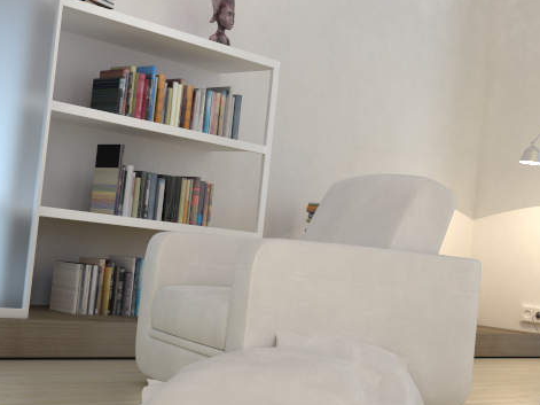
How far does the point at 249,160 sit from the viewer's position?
5978mm

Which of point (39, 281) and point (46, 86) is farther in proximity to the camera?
point (39, 281)

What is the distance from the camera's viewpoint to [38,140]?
4.09 m

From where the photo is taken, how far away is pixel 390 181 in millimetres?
3642

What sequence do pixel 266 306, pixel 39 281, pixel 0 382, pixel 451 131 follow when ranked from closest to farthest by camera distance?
1. pixel 266 306
2. pixel 0 382
3. pixel 39 281
4. pixel 451 131

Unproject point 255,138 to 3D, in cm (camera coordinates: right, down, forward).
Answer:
(-9, -38, 601)

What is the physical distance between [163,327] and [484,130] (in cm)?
480

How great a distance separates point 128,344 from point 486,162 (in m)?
4.14

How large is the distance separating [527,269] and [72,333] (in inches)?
166

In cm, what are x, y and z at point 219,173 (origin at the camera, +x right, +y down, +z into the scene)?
(-29, -16, 580)

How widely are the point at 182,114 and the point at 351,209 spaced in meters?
1.59

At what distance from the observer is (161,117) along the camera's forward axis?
493 cm

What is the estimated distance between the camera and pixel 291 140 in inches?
246

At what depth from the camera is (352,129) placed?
668 centimetres

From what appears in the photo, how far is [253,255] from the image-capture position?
9.98 ft

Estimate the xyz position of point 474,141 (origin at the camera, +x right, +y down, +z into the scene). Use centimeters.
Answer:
(154, -46, 777)

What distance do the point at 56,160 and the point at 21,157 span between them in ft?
3.09

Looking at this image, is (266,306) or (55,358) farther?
(55,358)

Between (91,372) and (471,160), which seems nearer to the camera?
(91,372)

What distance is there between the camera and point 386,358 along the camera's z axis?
3.19m

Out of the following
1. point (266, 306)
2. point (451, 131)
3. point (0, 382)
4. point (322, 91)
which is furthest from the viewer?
point (451, 131)

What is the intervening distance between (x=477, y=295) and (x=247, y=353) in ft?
2.96

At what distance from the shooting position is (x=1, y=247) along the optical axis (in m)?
3.98
